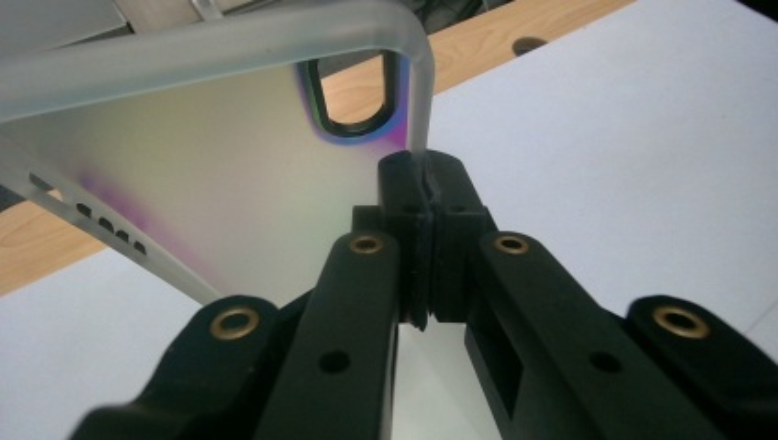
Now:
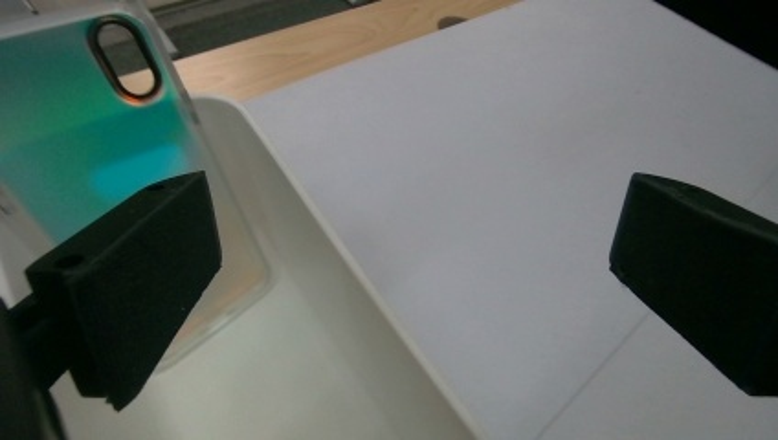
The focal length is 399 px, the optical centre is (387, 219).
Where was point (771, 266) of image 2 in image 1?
on the gripper
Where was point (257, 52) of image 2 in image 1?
[346, 86]
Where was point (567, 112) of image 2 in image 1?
[647, 142]
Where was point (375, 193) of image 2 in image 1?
hidden
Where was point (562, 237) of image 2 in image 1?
[640, 274]
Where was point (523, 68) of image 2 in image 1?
[602, 95]
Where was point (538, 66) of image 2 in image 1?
[617, 92]
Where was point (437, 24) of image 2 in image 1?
[512, 48]
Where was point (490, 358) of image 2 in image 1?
hidden
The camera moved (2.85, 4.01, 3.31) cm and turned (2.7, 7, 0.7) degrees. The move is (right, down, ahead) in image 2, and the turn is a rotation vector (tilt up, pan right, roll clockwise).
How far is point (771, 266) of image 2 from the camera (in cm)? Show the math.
In image 1: it moves with the camera, so can't triangulate
Depth ~ 5.8 cm
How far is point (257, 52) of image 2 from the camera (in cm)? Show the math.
In image 1: (346, 86)
Lens distortion: small
With the camera's turn undone = (346, 86) rotated by (-2.7, -7, -0.7) degrees = (295, 105)
Shift in y = 105 - 52 = 53 px
Pixels from centre = 105 - 219 = -114 px
Depth = (focal length * move down - pixels from centre * move ahead) / shift = (399 * 4.01 - (-114) * 3.31) / 53 = (1599.99 - (-377.34)) / 53 = 1977.33 / 53 = 37.3 cm
